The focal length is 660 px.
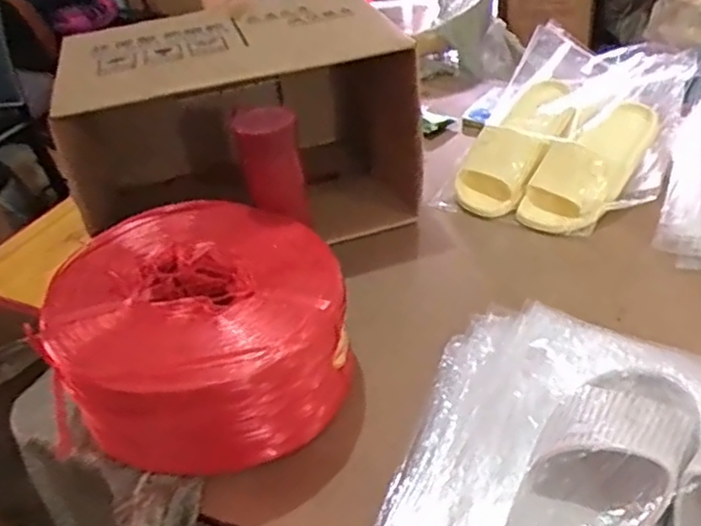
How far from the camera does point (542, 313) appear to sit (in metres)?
0.685

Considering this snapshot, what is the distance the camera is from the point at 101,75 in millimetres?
731

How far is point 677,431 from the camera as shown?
506 millimetres

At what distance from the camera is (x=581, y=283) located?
2.534 feet

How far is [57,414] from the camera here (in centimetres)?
65.4

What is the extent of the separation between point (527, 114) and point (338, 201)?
11.84 inches

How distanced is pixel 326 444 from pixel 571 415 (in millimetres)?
225

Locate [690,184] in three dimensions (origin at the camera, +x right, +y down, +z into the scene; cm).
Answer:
(46.4, -10.8, 87.6)

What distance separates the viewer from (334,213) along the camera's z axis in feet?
3.038

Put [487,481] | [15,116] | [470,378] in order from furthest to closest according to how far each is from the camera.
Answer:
[15,116] → [470,378] → [487,481]

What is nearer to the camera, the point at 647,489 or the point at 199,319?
the point at 647,489

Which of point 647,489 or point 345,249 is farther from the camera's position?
point 345,249

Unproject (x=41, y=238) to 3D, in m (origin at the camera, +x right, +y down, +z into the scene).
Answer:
(-0.448, -0.035, 0.982)

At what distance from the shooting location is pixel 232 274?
0.642m

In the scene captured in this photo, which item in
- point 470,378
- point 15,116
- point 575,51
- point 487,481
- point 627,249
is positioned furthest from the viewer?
point 15,116

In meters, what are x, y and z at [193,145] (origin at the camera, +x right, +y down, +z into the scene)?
(-0.223, -0.167, 0.950)

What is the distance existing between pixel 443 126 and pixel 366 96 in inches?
8.92

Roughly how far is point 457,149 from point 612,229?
1.077 ft

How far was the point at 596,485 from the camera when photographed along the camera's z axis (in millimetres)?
476

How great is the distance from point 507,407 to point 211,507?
0.278 meters

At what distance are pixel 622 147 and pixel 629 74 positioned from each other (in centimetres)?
19.0

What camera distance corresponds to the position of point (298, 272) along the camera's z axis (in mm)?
632

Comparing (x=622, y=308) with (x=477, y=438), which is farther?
(x=622, y=308)
